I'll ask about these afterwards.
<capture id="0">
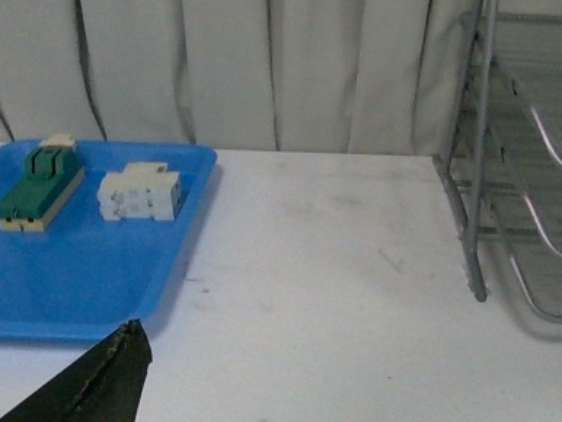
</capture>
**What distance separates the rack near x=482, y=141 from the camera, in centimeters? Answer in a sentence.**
Seen from the camera, the rack near x=482, y=141 lies at a depth of 52.2 cm.

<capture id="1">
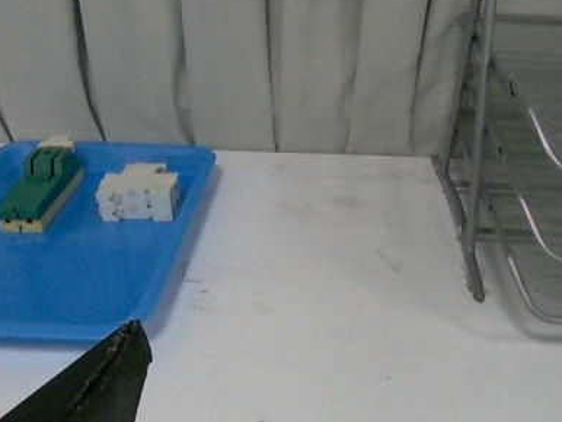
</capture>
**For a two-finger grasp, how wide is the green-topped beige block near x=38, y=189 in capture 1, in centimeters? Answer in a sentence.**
The physical width of the green-topped beige block near x=38, y=189 in capture 1 comes out to 5.9 cm.

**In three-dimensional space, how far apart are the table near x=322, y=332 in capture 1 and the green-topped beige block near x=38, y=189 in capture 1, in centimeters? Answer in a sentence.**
Between the table near x=322, y=332 in capture 1 and the green-topped beige block near x=38, y=189 in capture 1, the distance is 34.7 cm.

